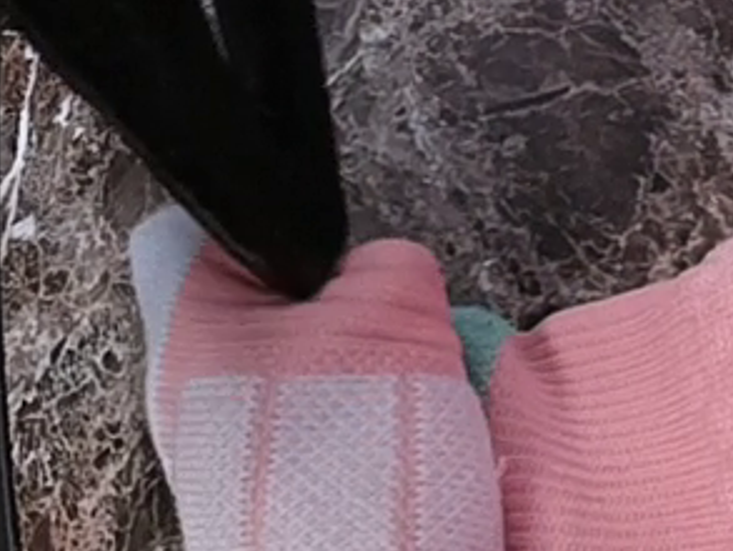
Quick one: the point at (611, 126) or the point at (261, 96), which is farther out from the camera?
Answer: the point at (611, 126)
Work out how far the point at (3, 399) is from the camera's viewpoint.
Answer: about 20.6 centimeters
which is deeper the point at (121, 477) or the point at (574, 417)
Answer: the point at (121, 477)
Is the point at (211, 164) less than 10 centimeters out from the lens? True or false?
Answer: true
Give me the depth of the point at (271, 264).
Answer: about 9.6 centimeters
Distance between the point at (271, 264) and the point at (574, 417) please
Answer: about 4.6 centimeters
